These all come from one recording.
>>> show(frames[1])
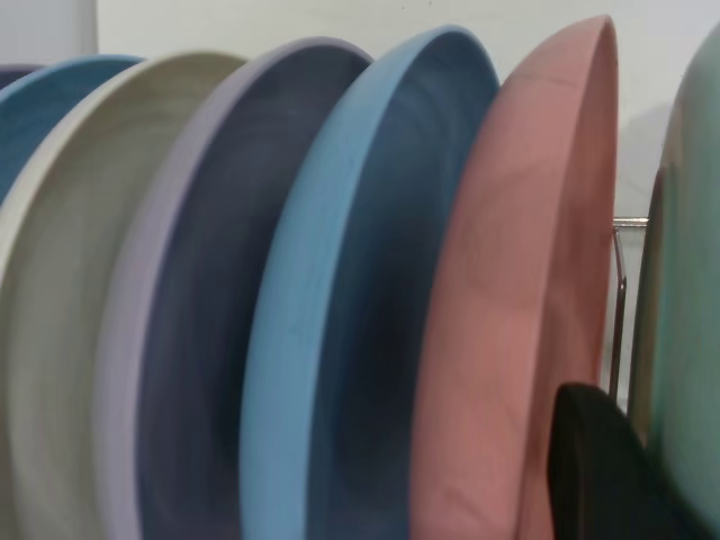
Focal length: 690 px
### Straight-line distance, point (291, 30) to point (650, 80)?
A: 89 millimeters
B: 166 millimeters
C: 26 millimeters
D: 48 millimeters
B: 166 millimeters

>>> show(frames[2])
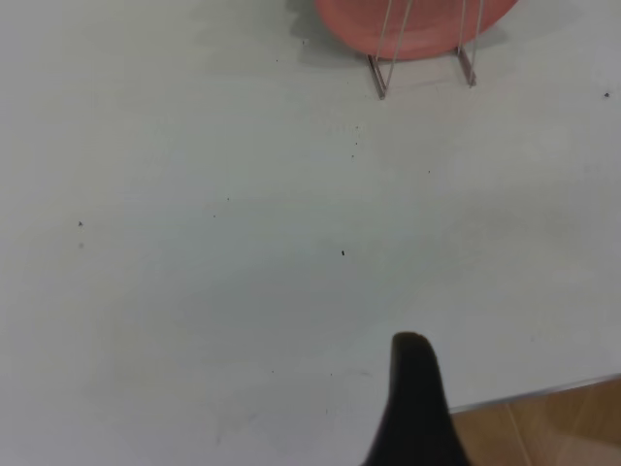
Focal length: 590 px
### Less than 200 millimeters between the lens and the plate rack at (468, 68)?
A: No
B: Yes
A: No

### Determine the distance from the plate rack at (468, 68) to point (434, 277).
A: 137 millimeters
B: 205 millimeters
B: 205 millimeters

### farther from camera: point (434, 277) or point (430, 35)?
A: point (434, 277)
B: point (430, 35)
B: point (430, 35)

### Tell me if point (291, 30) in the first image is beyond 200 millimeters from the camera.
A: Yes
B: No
A: Yes

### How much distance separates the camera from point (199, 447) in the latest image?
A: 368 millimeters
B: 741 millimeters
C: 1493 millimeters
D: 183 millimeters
A: 368 millimeters

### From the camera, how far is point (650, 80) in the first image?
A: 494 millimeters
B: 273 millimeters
B: 273 millimeters

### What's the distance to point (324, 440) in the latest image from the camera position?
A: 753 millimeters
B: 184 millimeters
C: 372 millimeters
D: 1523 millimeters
C: 372 millimeters

